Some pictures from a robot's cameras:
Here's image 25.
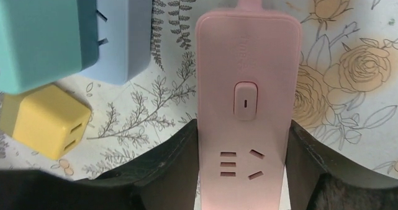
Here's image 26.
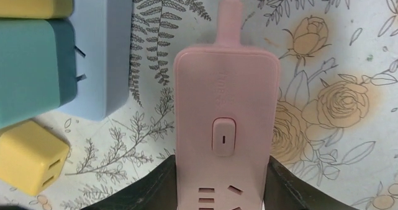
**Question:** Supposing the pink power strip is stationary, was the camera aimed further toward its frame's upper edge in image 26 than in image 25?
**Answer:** Yes

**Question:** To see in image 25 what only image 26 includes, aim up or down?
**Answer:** Up

